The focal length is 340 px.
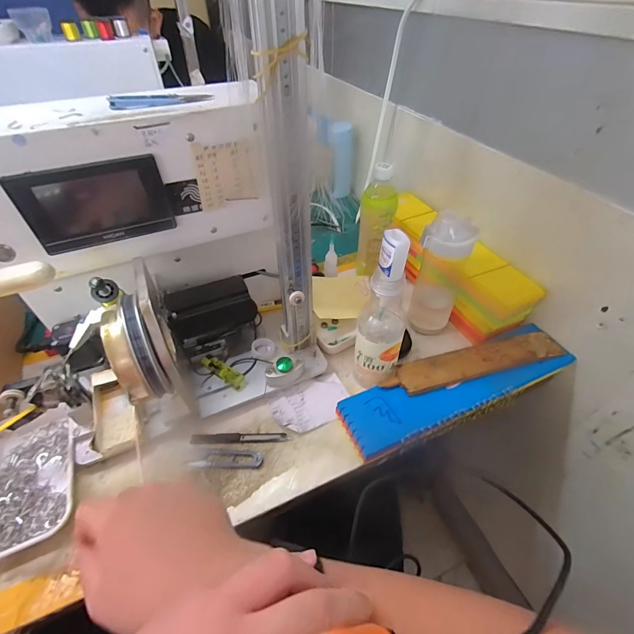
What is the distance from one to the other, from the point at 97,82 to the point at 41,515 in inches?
33.05

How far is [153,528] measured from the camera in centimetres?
24.6

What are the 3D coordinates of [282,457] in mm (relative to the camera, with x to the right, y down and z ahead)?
(-43, 176, 433)

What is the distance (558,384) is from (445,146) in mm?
424

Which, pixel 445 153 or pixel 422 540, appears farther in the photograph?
pixel 422 540

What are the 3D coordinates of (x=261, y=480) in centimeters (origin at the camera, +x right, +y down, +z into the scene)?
(-6.7, 19.7, 41.5)

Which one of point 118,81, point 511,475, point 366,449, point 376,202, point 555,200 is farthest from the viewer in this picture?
point 118,81

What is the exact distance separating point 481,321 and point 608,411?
0.195 m

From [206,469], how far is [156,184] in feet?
1.098

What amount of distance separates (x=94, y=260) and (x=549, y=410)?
0.678 metres

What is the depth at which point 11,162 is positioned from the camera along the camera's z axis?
0.996 ft

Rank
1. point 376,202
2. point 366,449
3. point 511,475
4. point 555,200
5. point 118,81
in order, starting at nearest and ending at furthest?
point 366,449 < point 555,200 < point 376,202 < point 511,475 < point 118,81

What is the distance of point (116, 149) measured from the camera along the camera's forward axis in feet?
1.086

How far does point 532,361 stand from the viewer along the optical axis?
47.1 cm

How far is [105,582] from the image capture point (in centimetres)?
23.4

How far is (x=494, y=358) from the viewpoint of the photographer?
47.0cm

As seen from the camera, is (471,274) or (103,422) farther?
(471,274)

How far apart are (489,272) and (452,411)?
22.6 cm

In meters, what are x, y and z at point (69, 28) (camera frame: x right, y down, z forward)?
(-0.495, -0.578, 0.690)

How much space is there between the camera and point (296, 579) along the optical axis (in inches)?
7.24

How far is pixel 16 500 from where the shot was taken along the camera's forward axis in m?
0.398

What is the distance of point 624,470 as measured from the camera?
0.464 meters

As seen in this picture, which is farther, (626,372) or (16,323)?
(16,323)
